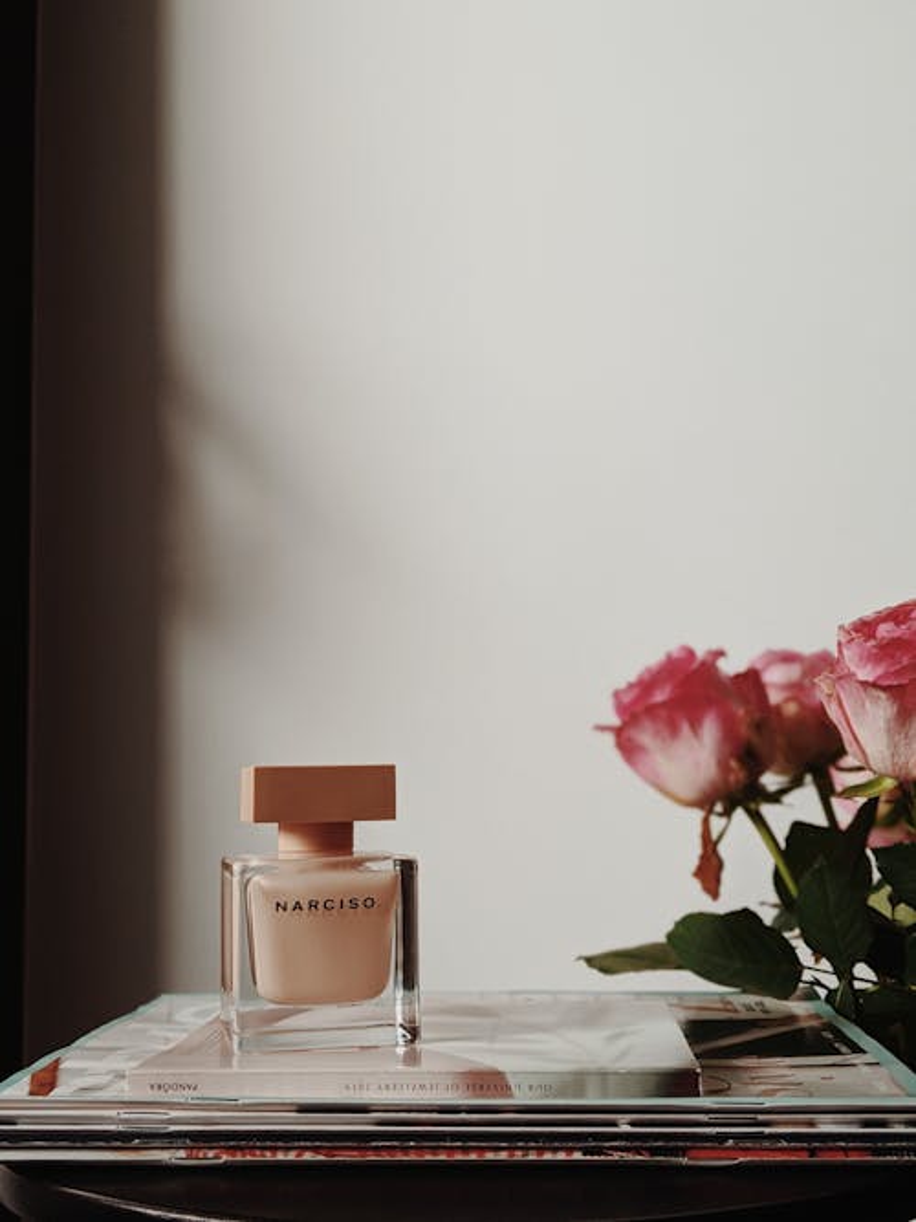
- Say the depth of the magazine seen at [451, 1054]. Give it in millimetres. Return JSON.
- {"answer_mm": 714}
- the rose stem seen at [772, 847] further from lens than the perfume bottle seen at [317, 918]
Return JSON.
- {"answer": true}
- For this image, is the spot at [534, 885] less than 2200 millimeters away from the camera? Return JSON.
- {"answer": true}
